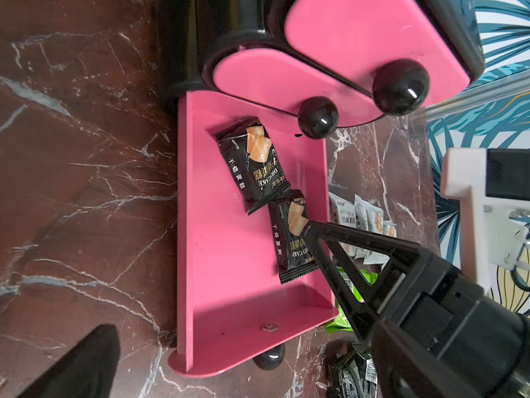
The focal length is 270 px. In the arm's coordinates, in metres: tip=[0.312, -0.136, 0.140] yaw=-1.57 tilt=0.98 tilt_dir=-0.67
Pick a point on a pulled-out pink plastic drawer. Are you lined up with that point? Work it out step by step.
Pulled-out pink plastic drawer: pixel (233, 298)
Where the gripper would land if lowered vertically: (121, 294)
Error right in the image ≈ 0.092 m
Error up in the image ≈ -0.011 m
Image right, in the arm's axes = (cos(yaw), sin(yaw)) = (cos(-1.57), sin(-1.57)) = (0.001, -1.000)
Image up, in the arm's axes = (-sin(yaw), cos(yaw)) = (1.000, 0.001)
Move = error right × image right + error up × image up = 0.092 × (0.001, -1.000) + (-0.011) × (1.000, 0.001) = (-0.011, -0.092) m
New position = tip + move = (0.312, -0.136) + (-0.011, -0.092) = (0.301, -0.228) m
Length of the move = √((-0.011)² + (-0.092)²) = 0.093 m
Lined up (within 0.02 m)? 0.093 ≥ 0.02, so no
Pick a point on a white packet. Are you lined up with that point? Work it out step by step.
White packet: pixel (342, 208)
Where the gripper would land if lowered vertically: (121, 294)
Error right in the image ≈ 0.264 m
Error up in the image ≈ 0.078 m
Image right, in the arm's axes = (cos(yaw), sin(yaw)) = (cos(-1.57), sin(-1.57)) = (0.001, -1.000)
Image up, in the arm's axes = (-sin(yaw), cos(yaw)) = (1.000, 0.001)
Move = error right × image right + error up × image up = 0.264 × (0.001, -1.000) + 0.078 × (1.000, 0.001) = (0.078, -0.264) m
New position = tip + move = (0.312, -0.136) + (0.078, -0.264) = (0.390, -0.400) m
Length of the move = √(0.078² + (-0.264)²) = 0.275 m
Lined up (within 0.02 m)? 0.275 ≥ 0.02, so no
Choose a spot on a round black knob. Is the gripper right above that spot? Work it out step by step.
Round black knob: pixel (400, 80)
Where the gripper would land if lowered vertically: (121, 294)
Error right in the image ≈ 0.088 m
Error up in the image ≈ 0.115 m
Image right, in the arm's axes = (cos(yaw), sin(yaw)) = (cos(-1.57), sin(-1.57)) = (0.001, -1.000)
Image up, in the arm's axes = (-sin(yaw), cos(yaw)) = (1.000, 0.001)
Move = error right × image right + error up × image up = 0.088 × (0.001, -1.000) + 0.115 × (1.000, 0.001) = (0.115, -0.088) m
New position = tip + move = (0.312, -0.136) + (0.115, -0.088) = (0.427, -0.224) m
Length of the move = √(0.115² + (-0.088)²) = 0.145 m
Lined up (within 0.02 m)? 0.145 ≥ 0.02, so no
